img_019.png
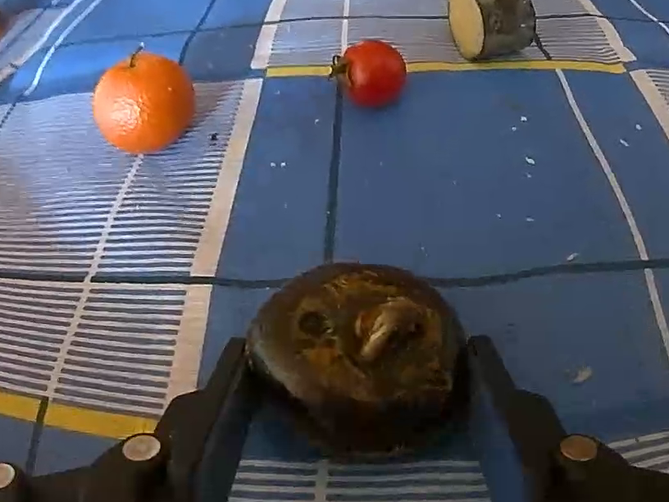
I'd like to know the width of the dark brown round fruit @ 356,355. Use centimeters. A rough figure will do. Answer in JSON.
{"result_cm": 4}

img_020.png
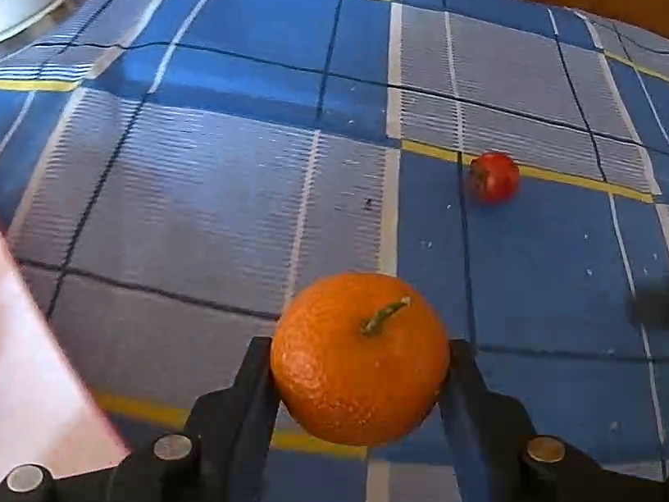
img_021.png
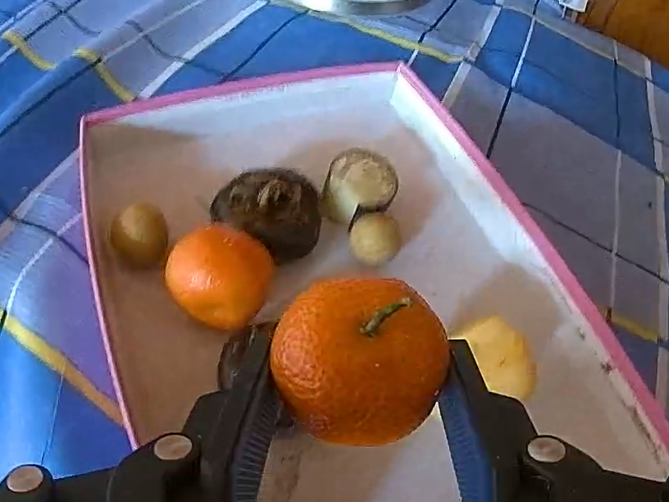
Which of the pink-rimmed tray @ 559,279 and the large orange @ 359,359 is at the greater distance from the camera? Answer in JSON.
{"result": "pink-rimmed tray"}

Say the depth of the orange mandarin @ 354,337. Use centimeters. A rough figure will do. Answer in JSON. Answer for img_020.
{"result_cm": 10}

